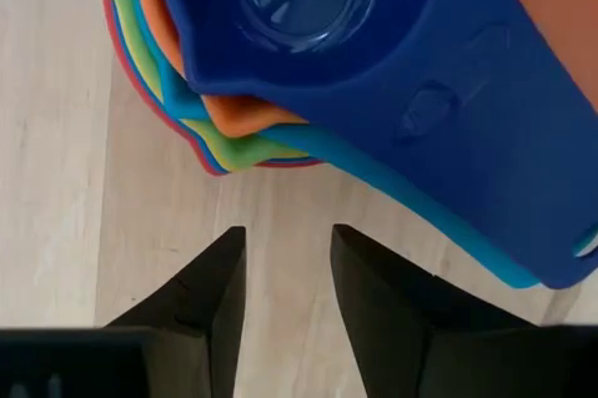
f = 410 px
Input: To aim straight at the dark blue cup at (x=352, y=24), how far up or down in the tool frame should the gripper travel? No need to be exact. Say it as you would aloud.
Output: up: six centimetres
